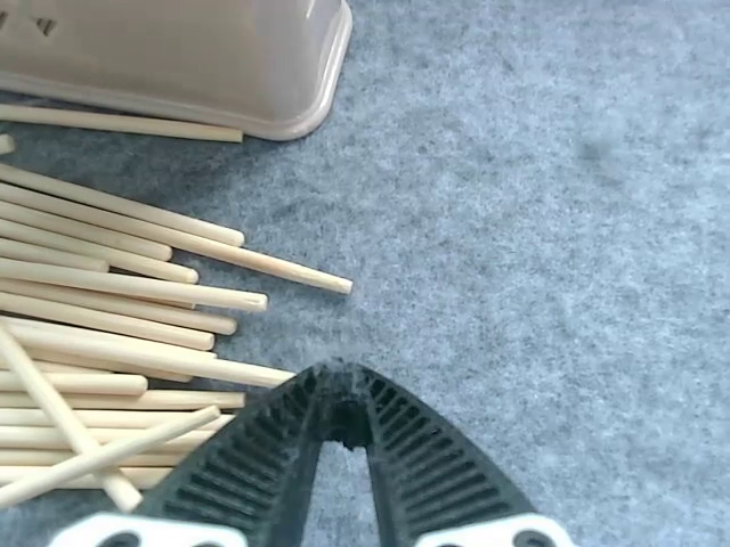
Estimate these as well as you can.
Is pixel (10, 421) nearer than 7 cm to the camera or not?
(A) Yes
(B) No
(B) No

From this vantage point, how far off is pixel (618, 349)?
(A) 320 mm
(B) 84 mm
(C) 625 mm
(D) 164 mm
(D) 164 mm

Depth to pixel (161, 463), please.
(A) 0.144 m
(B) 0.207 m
(A) 0.144 m

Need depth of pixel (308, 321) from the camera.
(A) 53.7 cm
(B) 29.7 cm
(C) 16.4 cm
(C) 16.4 cm

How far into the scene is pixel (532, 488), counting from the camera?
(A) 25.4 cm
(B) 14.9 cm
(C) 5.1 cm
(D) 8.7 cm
(B) 14.9 cm

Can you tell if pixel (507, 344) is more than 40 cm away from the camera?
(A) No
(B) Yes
(A) No

